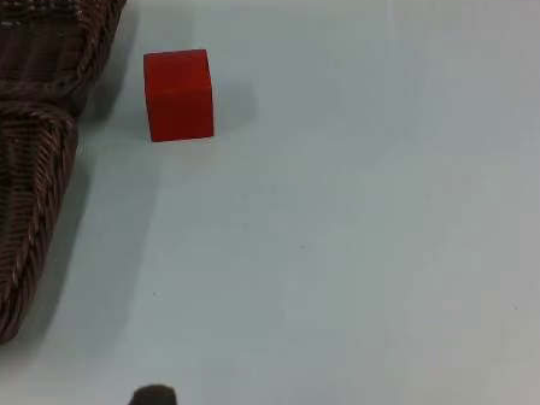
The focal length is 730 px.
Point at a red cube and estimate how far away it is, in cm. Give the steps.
Position in the image: (177, 77)
Edges: (175, 52), (181, 139)
Size in the image = √((181 − 175)² + (139 − 52)²) = 87 px
Real size ≈ 6.6 cm
Distance from the camera = focal length × real size ÷ size in the image = 730 × 6.6 ÷ 87 = 55.4 cm
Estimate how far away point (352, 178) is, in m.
0.540
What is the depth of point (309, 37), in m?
0.654
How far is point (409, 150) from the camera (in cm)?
55.6
